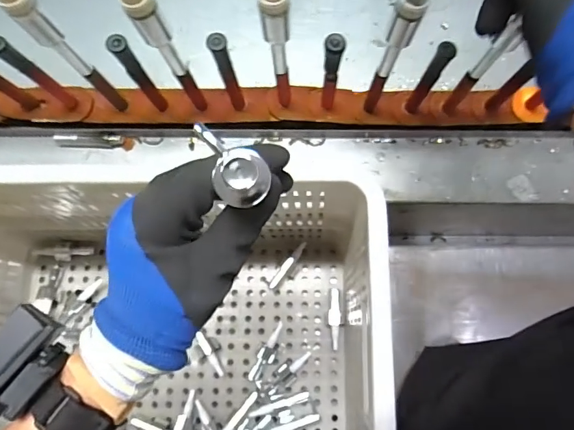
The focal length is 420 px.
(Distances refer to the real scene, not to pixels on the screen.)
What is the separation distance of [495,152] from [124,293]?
0.48 meters

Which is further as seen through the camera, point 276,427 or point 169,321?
point 276,427

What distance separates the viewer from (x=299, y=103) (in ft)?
1.77

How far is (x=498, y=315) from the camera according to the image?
66.9 cm

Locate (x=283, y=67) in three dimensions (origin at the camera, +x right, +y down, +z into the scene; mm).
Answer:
(-3, -156, 449)

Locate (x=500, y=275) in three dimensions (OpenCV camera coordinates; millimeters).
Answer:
(358, 102, 681)

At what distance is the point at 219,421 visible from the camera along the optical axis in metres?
0.61

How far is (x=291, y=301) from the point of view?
0.67 m

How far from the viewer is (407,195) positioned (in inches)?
20.77

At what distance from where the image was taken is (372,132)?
0.55 m

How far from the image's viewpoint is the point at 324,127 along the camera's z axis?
1.802 ft

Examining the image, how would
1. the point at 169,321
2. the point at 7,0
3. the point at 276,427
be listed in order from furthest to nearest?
the point at 276,427 → the point at 7,0 → the point at 169,321

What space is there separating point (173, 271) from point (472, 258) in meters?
0.57

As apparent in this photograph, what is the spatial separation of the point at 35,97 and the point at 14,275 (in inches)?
11.23

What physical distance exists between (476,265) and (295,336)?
12.66 inches

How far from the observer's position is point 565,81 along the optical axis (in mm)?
250

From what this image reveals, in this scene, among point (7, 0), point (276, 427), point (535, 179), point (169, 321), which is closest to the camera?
point (169, 321)

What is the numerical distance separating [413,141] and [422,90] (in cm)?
8.6

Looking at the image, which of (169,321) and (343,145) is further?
(343,145)

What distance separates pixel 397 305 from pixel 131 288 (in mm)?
509

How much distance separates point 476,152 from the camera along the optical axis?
534mm

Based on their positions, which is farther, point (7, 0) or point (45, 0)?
point (45, 0)

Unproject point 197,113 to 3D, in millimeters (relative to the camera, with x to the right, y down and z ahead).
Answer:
(-113, -131, 556)
